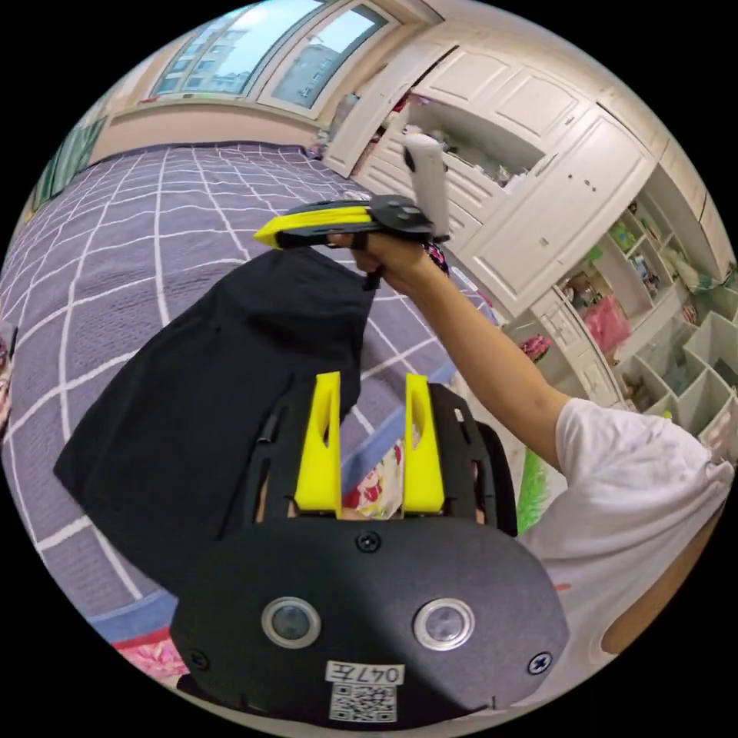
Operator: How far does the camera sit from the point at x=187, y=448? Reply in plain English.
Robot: Depth: 18.9 centimeters.
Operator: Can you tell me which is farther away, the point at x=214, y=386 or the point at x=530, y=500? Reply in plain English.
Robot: the point at x=530, y=500
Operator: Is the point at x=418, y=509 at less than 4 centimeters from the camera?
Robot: no
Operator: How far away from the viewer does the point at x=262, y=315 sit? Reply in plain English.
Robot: It's about 34.1 centimeters away.
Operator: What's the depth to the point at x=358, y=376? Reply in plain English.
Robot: Depth: 38.2 centimeters.
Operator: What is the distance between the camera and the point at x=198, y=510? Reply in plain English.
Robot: That's 16.0 centimeters.
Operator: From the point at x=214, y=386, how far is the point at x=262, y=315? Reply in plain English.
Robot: roughly 15.4 centimeters
